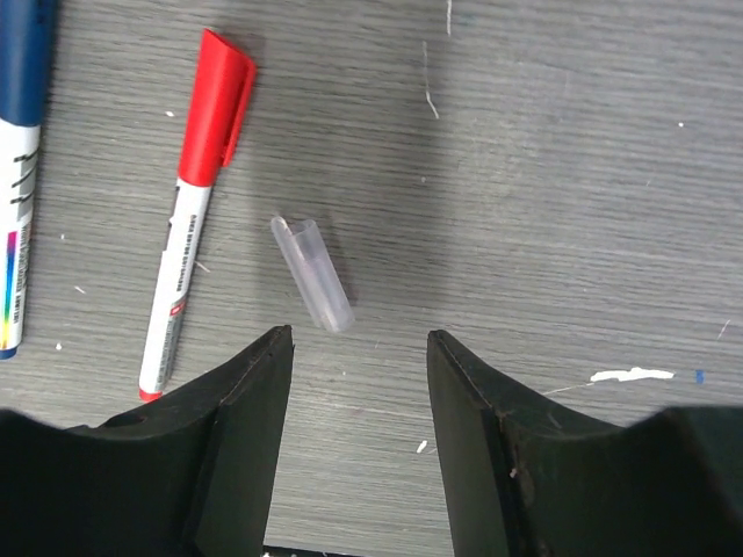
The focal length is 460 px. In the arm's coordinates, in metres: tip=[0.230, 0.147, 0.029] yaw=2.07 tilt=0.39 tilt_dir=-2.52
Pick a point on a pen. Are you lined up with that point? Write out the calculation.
Pen: pixel (225, 72)
Going straight down, the gripper lands at: (362, 307)
Gap right in the picture ≈ -0.035 m
Gap up in the picture ≈ 0.080 m
Picture right, in the arm's axes = (cos(yaw), sin(yaw)) = (cos(2.07), sin(2.07)) = (-0.479, 0.878)
Picture up, in the arm's axes = (-sin(yaw), cos(yaw)) = (-0.878, -0.479)
Move = gap right · picture right + gap up · picture up = -0.035 · (-0.479, 0.878) + 0.080 · (-0.878, -0.479) = (-0.053, -0.069) m
Goal = tip + move = (0.230, 0.147) + (-0.053, -0.069) = (0.177, 0.078) m
Length of the move = √((-0.053)² + (-0.069)²) = 0.087 m
Lined up (within 0.02 m)? 0.087 ≥ 0.02, so no
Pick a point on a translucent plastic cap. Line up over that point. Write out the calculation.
Translucent plastic cap: pixel (300, 240)
Going straight down, the gripper lands at: (362, 307)
Gap right in the picture ≈ -0.020 m
Gap up in the picture ≈ 0.029 m
Picture right, in the arm's axes = (cos(yaw), sin(yaw)) = (cos(2.07), sin(2.07)) = (-0.479, 0.878)
Picture up, in the arm's axes = (-sin(yaw), cos(yaw)) = (-0.878, -0.479)
Move = gap right · picture right + gap up · picture up = -0.020 · (-0.479, 0.878) + 0.029 · (-0.878, -0.479) = (-0.016, -0.031) m
Goal = tip + move = (0.230, 0.147) + (-0.016, -0.031) = (0.214, 0.116) m
Length of the move = √((-0.016)² + (-0.031)²) = 0.035 m
Lined up before moving (within 0.02 m)? 0.035 ≥ 0.02, so no
